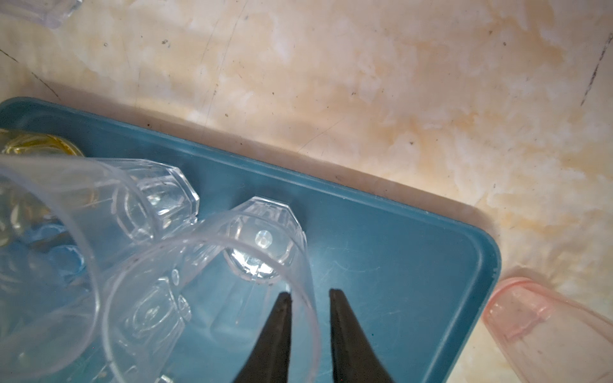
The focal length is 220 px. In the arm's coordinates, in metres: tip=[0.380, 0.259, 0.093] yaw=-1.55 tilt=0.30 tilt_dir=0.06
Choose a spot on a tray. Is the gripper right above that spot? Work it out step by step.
Tray: pixel (413, 265)
Spot straight below the gripper: (310, 240)
Offset right in the image ≈ 0.085 m
Offset up in the image ≈ -0.020 m
Image right, in the arm's axes = (cos(yaw), sin(yaw)) = (cos(-1.55), sin(-1.55)) = (0.021, -1.000)
Image up, in the arm's axes = (-sin(yaw), cos(yaw)) = (1.000, 0.021)
Move = offset right · image right + offset up · image up = 0.085 · (0.021, -1.000) + (-0.020) · (1.000, 0.021) = (-0.018, -0.085) m
Target = tip + move = (0.380, 0.259) + (-0.018, -0.085) = (0.362, 0.174) m
Length of the move = √((-0.018)² + (-0.085)²) = 0.087 m
Lined up (within 0.02 m)? 0.087 ≥ 0.02, so no
